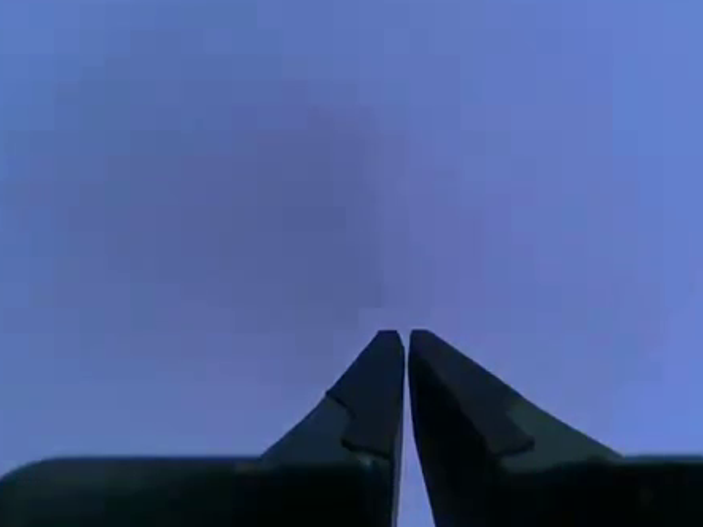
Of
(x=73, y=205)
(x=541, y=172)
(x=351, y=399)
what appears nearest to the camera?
(x=351, y=399)

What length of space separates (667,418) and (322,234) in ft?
0.405

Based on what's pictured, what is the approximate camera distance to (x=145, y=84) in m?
0.091

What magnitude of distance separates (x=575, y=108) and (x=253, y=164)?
0.233 ft

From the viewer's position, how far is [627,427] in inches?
5.88

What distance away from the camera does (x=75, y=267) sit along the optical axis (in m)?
0.098

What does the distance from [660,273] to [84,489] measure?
0.463 ft

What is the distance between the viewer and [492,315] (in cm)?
12.4

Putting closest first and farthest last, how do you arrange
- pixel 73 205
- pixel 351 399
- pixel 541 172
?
pixel 351 399 → pixel 73 205 → pixel 541 172

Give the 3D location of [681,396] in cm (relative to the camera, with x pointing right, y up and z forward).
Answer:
(9.9, -4.0, 15.1)

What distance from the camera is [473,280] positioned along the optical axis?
0.393 ft

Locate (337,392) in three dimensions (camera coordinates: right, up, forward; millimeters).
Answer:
(-2, -19, 75)

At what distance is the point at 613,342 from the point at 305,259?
0.289 feet

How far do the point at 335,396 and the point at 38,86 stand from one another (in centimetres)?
7.1

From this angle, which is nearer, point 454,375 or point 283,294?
point 454,375

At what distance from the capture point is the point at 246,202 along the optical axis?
10.2 cm

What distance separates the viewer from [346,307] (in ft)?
0.375

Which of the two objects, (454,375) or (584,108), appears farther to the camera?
(584,108)

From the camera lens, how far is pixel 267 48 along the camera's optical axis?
0.093 metres

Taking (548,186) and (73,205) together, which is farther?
(548,186)

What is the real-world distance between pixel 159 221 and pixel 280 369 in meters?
0.041

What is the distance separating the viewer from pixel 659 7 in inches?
4.32

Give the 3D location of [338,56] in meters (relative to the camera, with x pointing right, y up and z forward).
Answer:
(-0.002, 0.039, 0.097)
